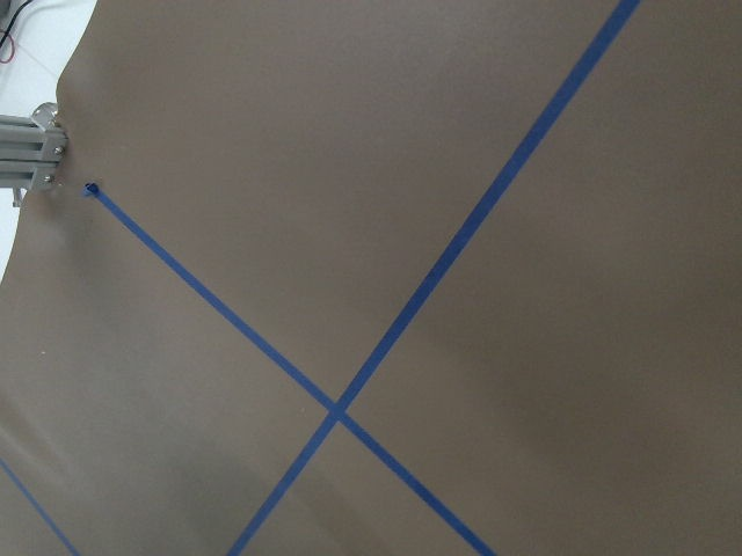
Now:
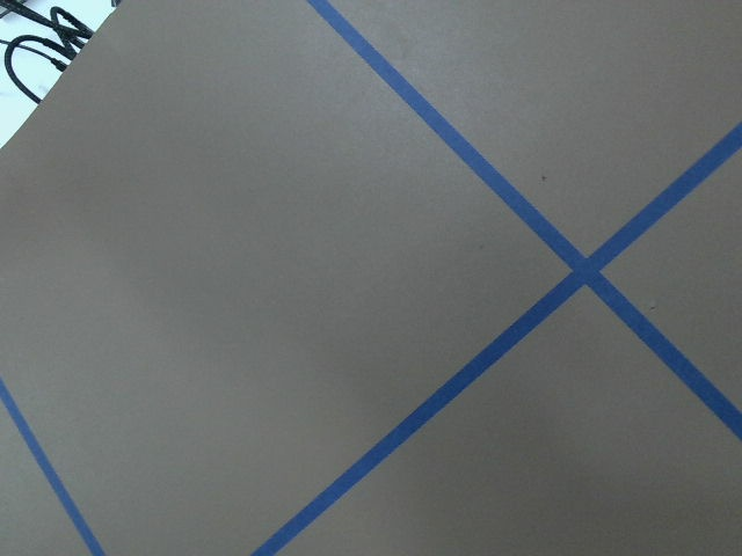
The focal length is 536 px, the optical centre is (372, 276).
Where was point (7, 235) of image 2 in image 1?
[115, 108]
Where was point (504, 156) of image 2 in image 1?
out of view
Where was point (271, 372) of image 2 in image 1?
[383, 147]
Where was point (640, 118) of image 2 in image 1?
out of view
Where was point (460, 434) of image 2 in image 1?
[576, 144]
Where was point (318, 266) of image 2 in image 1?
[405, 33]
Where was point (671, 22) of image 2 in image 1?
out of view
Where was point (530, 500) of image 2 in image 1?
[656, 183]
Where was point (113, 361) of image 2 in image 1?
[238, 187]
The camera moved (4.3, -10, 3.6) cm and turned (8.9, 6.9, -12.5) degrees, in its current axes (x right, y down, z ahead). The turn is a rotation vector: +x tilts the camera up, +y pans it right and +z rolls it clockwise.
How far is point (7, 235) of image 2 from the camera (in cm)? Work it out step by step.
Same point in image 1: (115, 108)
Lens distortion: small
Without the rotation = (115, 108) rotated by (-8.9, -6.9, 12.5) degrees = (80, 129)
Disparity in y = 129 - 235 = -106 px
Pixels from centre = 129 - 276 = -147 px
Depth = (focal length * move down - pixels from centre * move ahead) / disparity = (536 * (-10) - (-147) * 3.6) / (-106) = (-5360 - (-529.2)) / (-106) = -4830.8 / (-106) = 45.6 cm
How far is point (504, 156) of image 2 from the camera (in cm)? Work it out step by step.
Same point in image 1: out of view, so can't triangulate
Depth ≈ 33.0 cm
